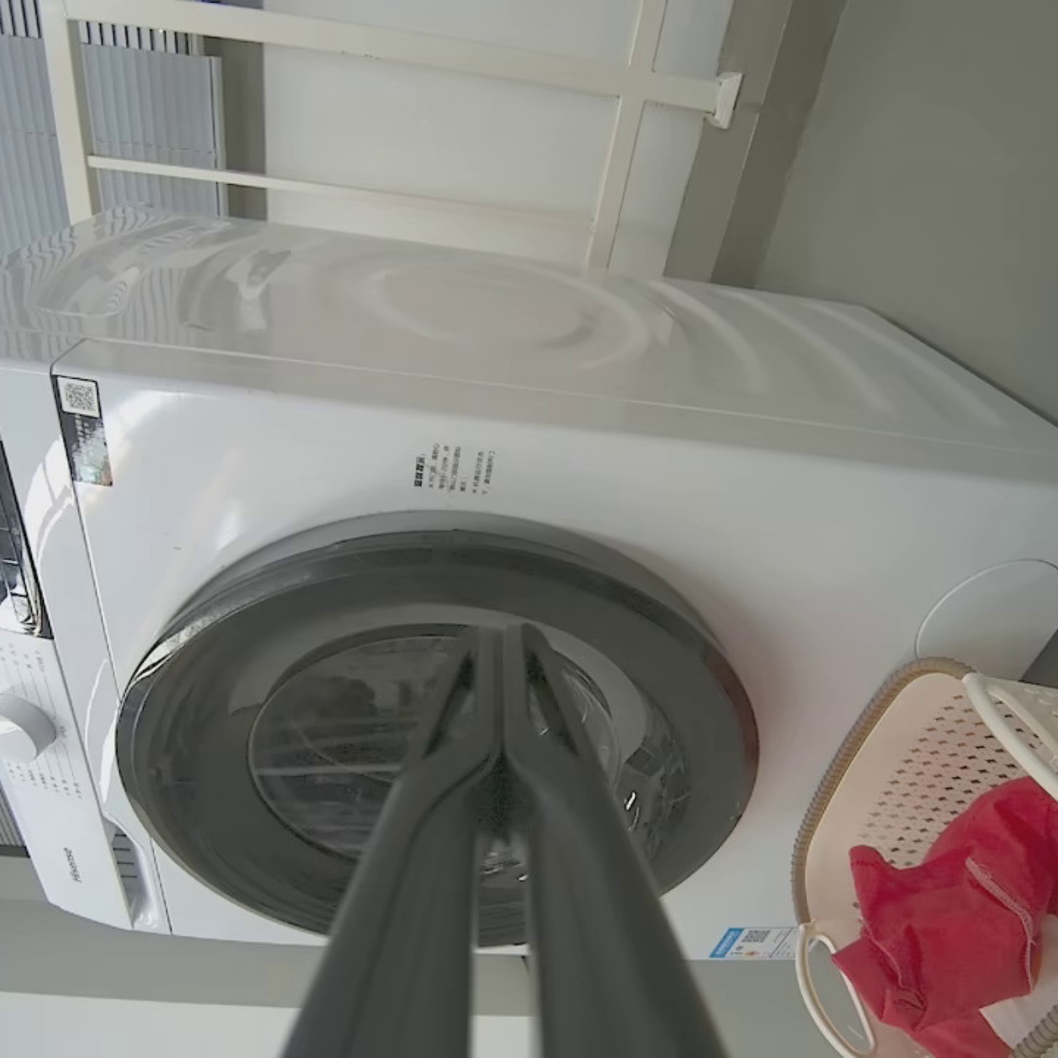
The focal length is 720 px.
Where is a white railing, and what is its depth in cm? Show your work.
Position in the image: (626, 78)
Edges: (58, 133), (637, 133)
Apparent span = 637 - 58 = 579 px
Real span ~ 75.8 cm
Depth = focal length * real span / apparent span = 720 * 75.8 / 579 = 94.3 cm
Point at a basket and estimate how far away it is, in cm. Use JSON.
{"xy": [958, 729], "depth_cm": 50.2}
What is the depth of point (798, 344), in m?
0.580
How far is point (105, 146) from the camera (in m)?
1.084
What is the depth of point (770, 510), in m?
0.430
